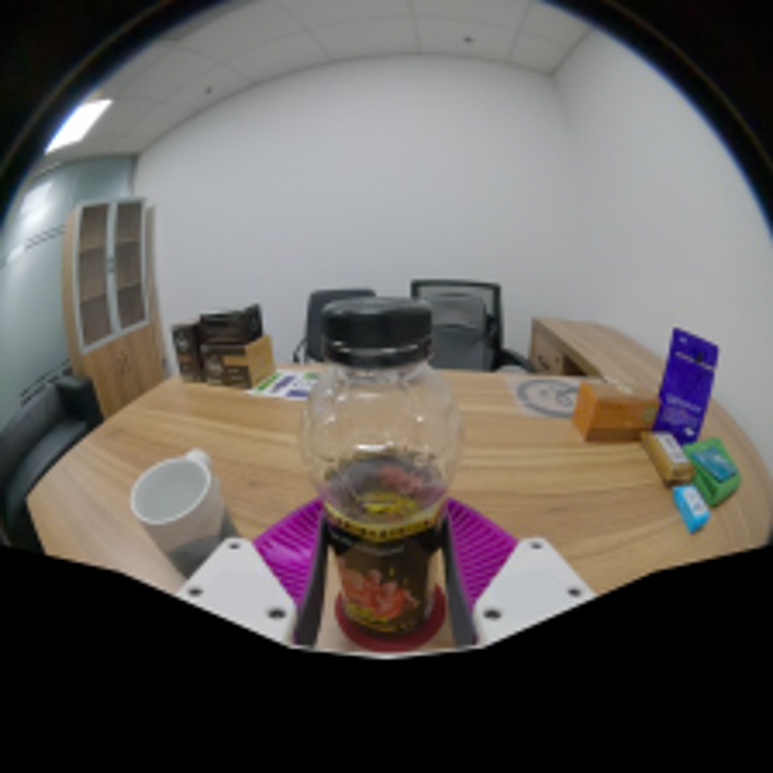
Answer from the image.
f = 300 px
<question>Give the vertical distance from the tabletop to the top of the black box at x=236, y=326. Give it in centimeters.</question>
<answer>around 16.6 cm</answer>
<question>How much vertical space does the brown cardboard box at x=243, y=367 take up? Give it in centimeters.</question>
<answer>around 8.3 cm</answer>
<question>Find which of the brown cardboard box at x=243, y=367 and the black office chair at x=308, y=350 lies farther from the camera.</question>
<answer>the black office chair</answer>
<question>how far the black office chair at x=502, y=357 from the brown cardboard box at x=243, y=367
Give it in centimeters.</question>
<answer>around 105.5 cm</answer>
